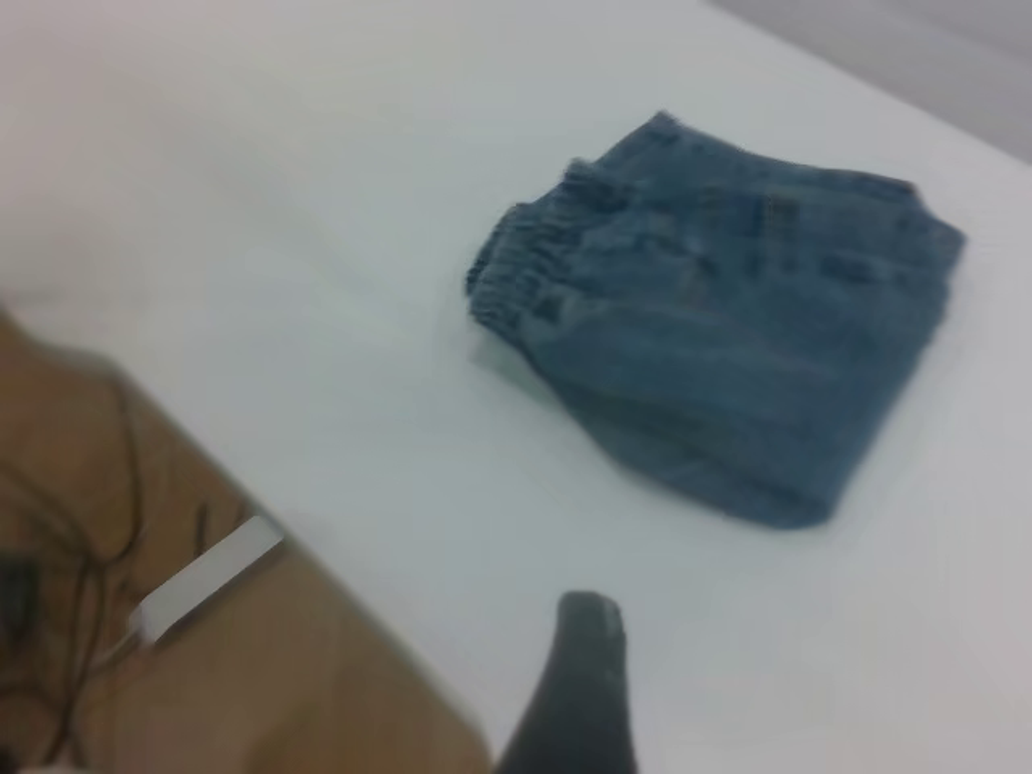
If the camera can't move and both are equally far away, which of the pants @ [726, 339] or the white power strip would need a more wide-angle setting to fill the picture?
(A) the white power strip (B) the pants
B

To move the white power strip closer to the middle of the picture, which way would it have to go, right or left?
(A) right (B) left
A

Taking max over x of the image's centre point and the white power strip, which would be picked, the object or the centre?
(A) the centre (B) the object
A

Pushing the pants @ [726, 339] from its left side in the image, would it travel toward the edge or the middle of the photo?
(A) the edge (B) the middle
A

